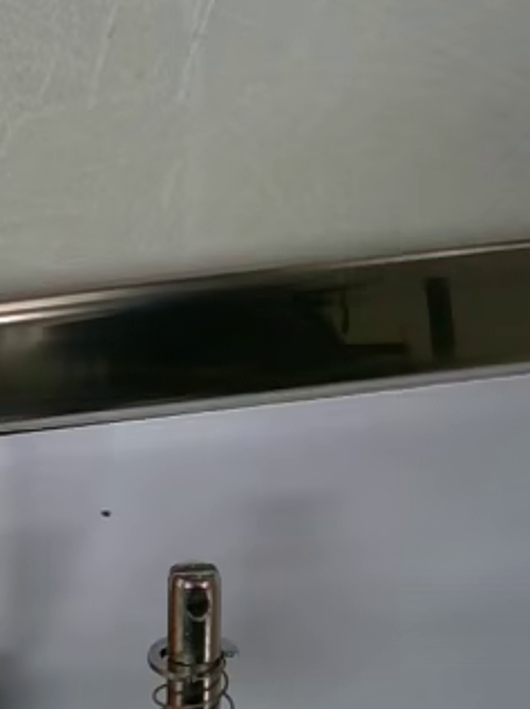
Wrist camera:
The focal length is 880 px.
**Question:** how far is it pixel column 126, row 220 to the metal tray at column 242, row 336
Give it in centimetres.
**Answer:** Looks like 2.1cm.

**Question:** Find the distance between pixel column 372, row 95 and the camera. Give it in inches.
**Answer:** Roughly 4.2in from the viewpoint.

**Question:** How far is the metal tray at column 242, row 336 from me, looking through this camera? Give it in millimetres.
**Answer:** 113mm.

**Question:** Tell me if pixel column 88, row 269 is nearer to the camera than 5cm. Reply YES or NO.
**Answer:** NO

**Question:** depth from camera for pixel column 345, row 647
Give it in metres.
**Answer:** 0.128m from the camera.

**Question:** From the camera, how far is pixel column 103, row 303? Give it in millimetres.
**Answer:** It's about 110mm away.

